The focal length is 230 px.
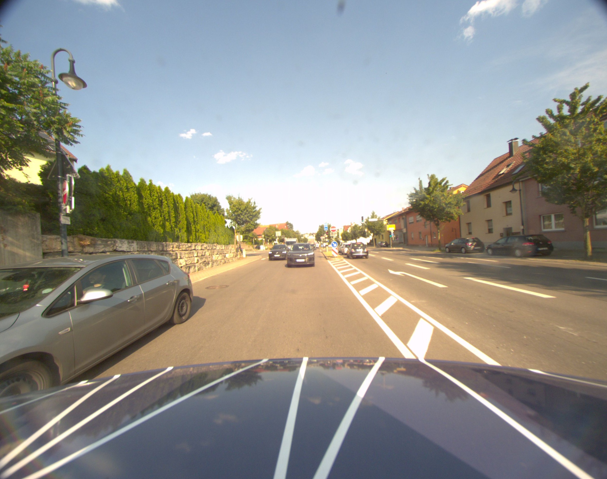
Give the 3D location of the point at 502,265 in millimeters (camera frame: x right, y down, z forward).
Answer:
(10994, 1470, 12294)

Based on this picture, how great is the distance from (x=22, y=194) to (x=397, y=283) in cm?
1215

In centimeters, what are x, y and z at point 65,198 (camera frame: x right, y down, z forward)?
(-581, -99, 561)

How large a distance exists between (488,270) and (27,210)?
1653 centimetres

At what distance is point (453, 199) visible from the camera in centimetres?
2350

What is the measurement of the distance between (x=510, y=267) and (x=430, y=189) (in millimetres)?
14599

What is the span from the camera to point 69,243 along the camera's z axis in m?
6.78

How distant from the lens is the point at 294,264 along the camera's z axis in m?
14.2

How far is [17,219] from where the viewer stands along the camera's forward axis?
18.0 ft

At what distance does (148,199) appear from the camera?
11536mm

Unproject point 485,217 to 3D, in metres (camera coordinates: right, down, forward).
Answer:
(19.00, -2.22, 23.36)

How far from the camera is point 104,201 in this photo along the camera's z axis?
8.55m

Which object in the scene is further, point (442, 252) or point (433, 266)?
point (442, 252)

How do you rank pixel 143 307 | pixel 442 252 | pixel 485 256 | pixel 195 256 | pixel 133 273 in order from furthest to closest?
1. pixel 442 252
2. pixel 485 256
3. pixel 195 256
4. pixel 133 273
5. pixel 143 307

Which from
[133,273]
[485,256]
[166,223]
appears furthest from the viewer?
[485,256]

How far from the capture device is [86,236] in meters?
7.55

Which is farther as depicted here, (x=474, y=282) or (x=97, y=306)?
(x=474, y=282)

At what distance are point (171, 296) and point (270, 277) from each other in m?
7.39

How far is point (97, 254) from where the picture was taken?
302 inches

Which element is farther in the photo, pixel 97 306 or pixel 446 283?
pixel 446 283

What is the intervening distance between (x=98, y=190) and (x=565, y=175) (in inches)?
813

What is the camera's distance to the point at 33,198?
6849mm

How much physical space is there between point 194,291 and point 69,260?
11.7 feet
